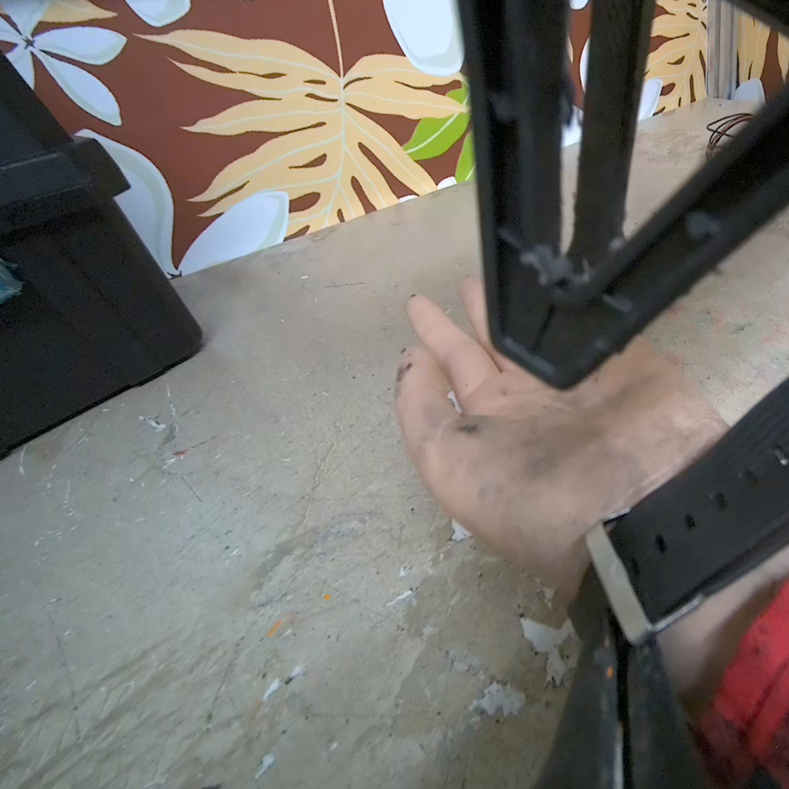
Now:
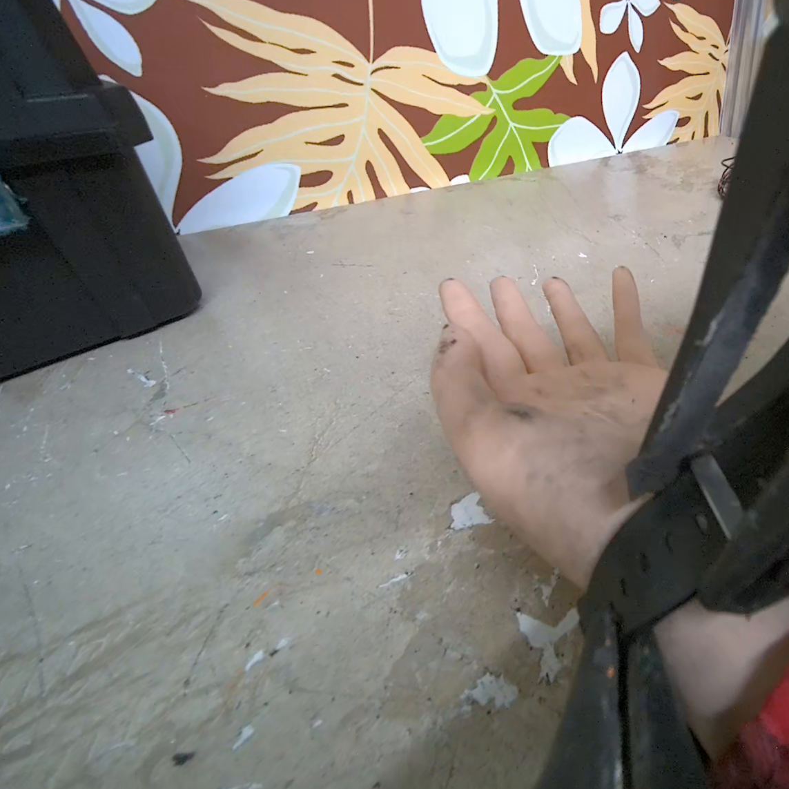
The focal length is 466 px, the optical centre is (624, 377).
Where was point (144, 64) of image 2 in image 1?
[122, 112]
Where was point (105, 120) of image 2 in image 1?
[80, 176]
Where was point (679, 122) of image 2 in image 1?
[663, 90]
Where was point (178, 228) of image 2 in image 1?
[178, 270]
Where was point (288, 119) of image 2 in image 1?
[268, 147]
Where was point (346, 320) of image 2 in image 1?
[341, 341]
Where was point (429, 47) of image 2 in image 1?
[397, 52]
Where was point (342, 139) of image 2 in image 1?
[324, 158]
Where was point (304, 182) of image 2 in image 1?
[294, 207]
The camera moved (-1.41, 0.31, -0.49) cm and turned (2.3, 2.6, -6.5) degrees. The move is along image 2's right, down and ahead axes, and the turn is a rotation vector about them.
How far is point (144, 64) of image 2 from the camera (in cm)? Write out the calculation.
Match in image 1: (122, 112)
Lens distortion: small, but non-square pixels can throw off triangulation
Depth by eye: about 36.2 cm
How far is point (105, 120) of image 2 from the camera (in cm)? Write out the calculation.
Match in image 1: (80, 176)
Lens distortion: small, but non-square pixels can throw off triangulation
Depth by eye: about 22.3 cm
